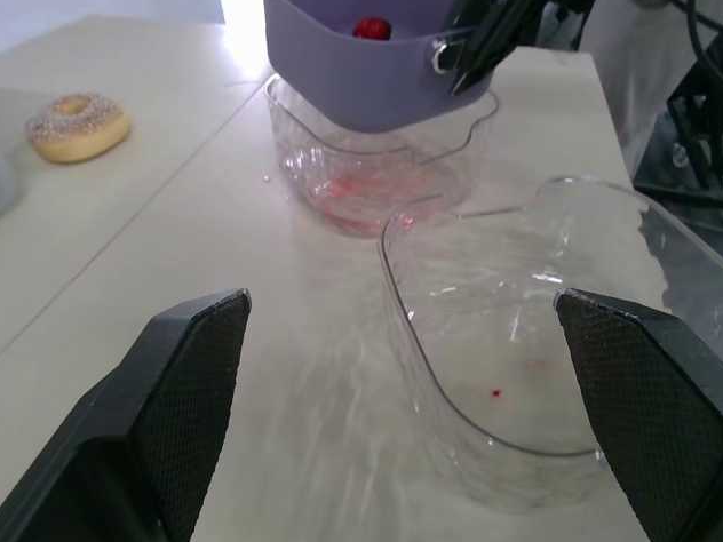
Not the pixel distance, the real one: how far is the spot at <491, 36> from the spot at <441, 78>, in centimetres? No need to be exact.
3 centimetres
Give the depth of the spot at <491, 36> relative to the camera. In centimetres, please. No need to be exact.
24 centimetres
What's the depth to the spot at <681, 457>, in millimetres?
62 millimetres
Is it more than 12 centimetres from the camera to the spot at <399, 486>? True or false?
True
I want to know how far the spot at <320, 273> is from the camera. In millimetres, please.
300 millimetres
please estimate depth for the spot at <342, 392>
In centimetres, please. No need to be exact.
24 centimetres
